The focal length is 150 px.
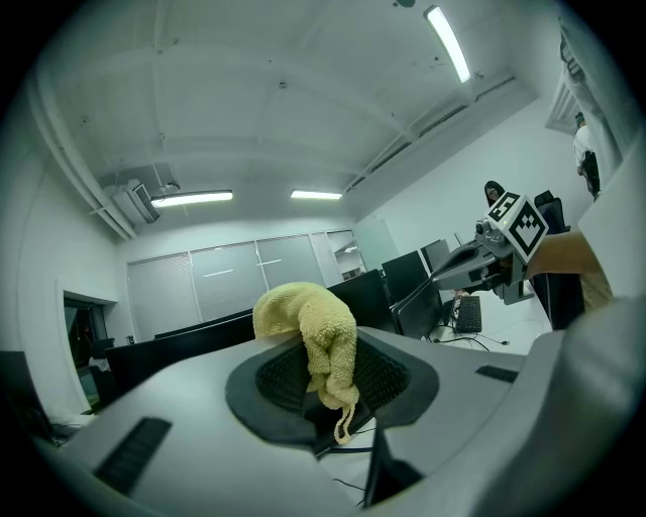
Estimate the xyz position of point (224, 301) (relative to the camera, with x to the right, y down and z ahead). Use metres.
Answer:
(-1.641, 0.755, 2.186)

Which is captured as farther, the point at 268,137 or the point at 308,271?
the point at 308,271

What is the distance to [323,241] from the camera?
11.948ft

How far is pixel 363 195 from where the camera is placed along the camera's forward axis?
4.139 meters

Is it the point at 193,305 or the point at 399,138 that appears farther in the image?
the point at 399,138

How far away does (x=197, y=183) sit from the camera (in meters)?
2.288

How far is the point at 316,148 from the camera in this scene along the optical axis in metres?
2.670

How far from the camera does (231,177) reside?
2.582m

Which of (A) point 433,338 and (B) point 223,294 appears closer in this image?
(A) point 433,338

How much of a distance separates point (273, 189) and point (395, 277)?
334.1 cm

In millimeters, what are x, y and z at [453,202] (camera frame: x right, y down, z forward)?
(2619, -1081, 2439)

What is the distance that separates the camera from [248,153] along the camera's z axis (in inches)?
81.80

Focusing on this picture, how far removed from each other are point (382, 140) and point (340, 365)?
4.026 meters

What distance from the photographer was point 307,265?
3219 mm

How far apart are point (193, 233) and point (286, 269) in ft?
6.108

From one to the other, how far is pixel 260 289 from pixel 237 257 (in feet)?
2.317

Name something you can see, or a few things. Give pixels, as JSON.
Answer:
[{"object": "yellow cloth", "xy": [307, 328]}]

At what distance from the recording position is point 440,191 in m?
2.603
